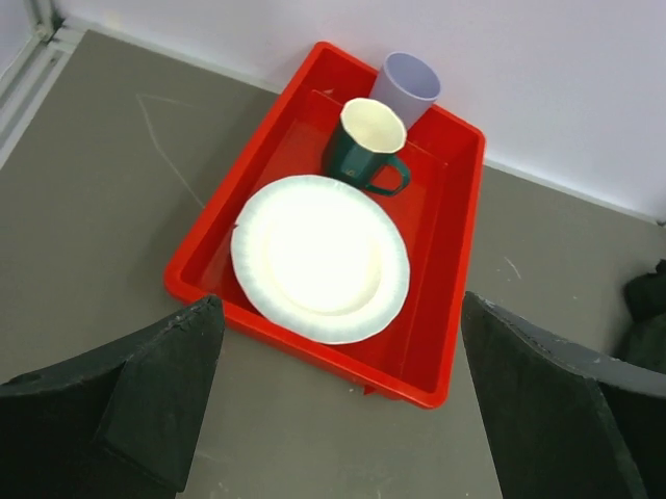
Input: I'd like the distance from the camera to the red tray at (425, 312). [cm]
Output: 49.6cm
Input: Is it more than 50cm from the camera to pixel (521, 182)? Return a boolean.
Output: true
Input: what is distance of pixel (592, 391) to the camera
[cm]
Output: 7.0cm
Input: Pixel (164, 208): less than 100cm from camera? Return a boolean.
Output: true
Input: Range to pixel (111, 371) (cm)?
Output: 7.9cm
